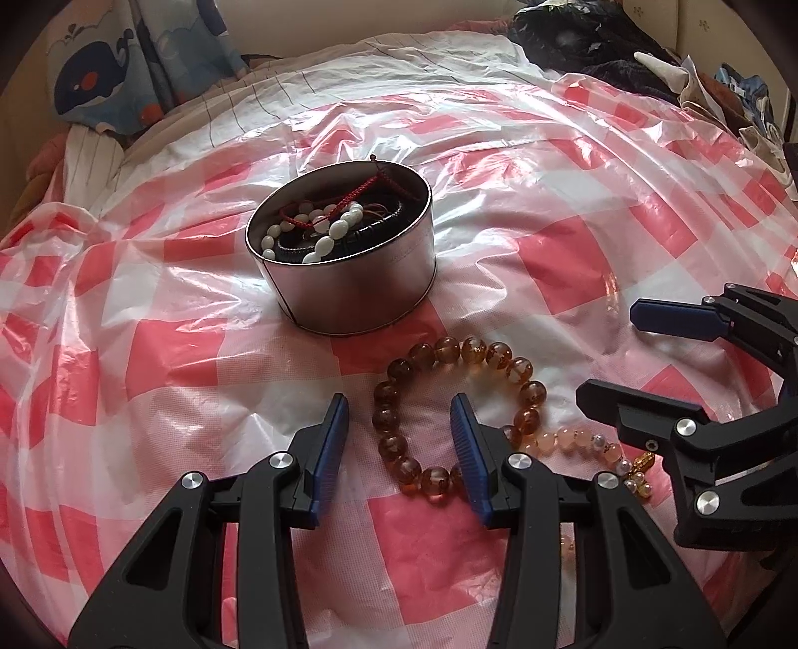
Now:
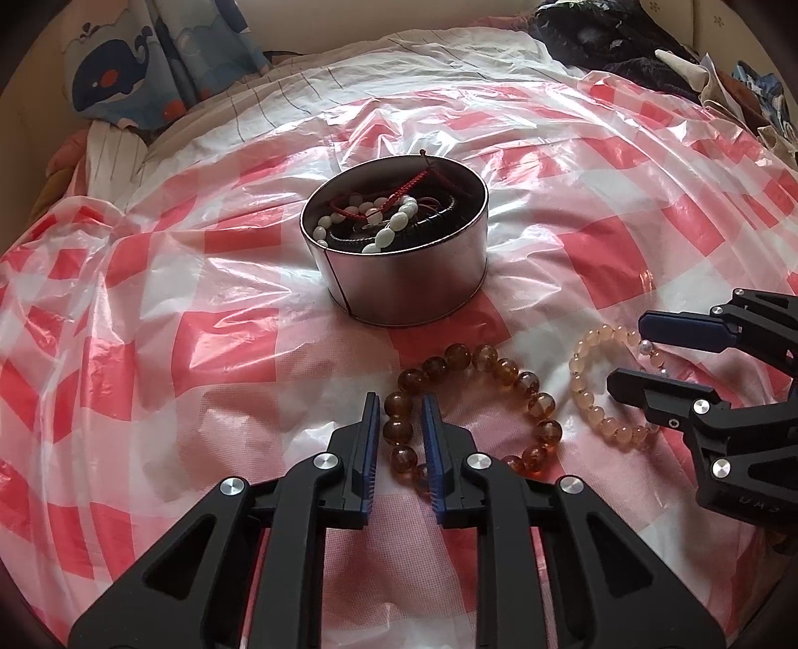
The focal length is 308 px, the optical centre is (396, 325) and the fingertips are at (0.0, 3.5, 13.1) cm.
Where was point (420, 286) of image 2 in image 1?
[361, 294]
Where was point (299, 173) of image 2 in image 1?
[259, 180]
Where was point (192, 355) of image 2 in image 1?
[146, 362]
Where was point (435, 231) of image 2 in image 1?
[375, 238]
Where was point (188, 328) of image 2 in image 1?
[143, 336]
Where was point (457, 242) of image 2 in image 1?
[394, 249]
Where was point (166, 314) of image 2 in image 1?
[123, 321]
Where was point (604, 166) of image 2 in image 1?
[569, 167]
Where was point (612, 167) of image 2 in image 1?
[578, 168]
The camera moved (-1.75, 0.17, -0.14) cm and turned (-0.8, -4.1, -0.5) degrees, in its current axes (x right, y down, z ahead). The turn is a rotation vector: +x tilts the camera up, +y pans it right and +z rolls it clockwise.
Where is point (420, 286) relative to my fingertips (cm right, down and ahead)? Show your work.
Same point in image 1: (361, 294)
Lens distortion: small
Corrected for the turn = (361, 294) rotated by (0.8, 4.1, 0.5) degrees = (383, 290)
Disparity in x = 383 - 420 = -37 px
Pixels from centre = 383 - 396 = -13 px
Depth = (focal length · move right - pixels from centre · move ahead) / disparity = (308 · (-1.75) - (-13) · (-0.14)) / (-37) = (-539 - 1.82) / (-37) = -540.82 / (-37) = 14.6 cm
Right of the camera = (x - centre x) · depth / focal length = (420 - 396) · 14.6 / 308 = 1.1 cm
Down from the camera = (y - centre y) · depth / focal length = (286 - 325) · 14.6 / 308 = -1.8 cm
Offset = (right, down, depth) - fingertips = (1.1, -1.8, 14.6) - (0.0, 3.5, 13.1) = (1.1, -5.3, 1.5) cm
Between the fingers? no
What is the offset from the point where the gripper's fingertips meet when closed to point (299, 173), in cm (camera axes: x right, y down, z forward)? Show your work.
Same point in image 1: (259, 180)
Lens distortion: too large to triangulate
Estimated depth ≈ 23.4 cm
Right of the camera ≈ -8.4 cm
Down from the camera ≈ -13.1 cm
Offset = (right, down, depth) - fingertips = (-8.4, -13.1, 23.4) - (0.0, 3.5, 13.1) = (-8.4, -16.6, 10.3) cm
Between the fingers? no
